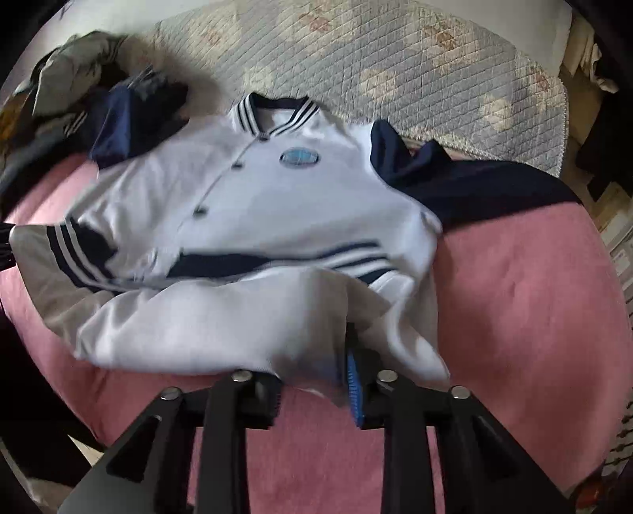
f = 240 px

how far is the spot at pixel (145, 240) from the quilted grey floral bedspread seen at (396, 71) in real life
around 55.8 cm
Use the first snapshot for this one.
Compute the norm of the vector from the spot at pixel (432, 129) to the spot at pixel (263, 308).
around 52.4 cm
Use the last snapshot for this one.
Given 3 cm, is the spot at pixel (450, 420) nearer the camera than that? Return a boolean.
false
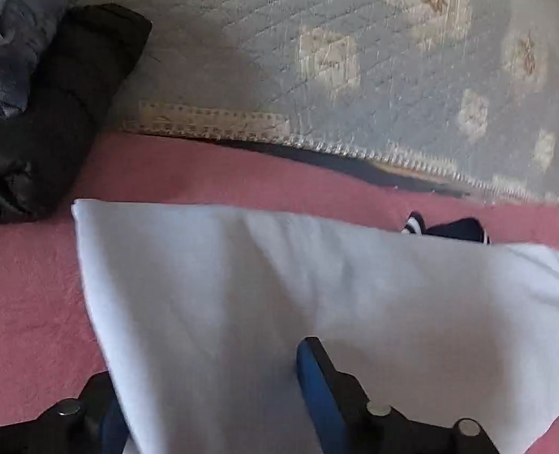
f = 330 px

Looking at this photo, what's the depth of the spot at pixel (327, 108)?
around 36.4 cm
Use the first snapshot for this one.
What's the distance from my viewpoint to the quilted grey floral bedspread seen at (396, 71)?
around 37.5 cm
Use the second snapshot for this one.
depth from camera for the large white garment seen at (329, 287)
around 15.7 cm
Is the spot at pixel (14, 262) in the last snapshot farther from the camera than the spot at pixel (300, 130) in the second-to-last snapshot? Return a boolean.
false
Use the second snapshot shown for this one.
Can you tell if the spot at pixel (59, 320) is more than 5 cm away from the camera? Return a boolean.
true
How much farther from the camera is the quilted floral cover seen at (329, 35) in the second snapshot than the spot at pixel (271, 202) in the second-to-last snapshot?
8.6 cm
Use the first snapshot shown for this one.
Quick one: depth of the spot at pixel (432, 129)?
around 42.0 cm
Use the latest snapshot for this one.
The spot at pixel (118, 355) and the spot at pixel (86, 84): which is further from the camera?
the spot at pixel (86, 84)
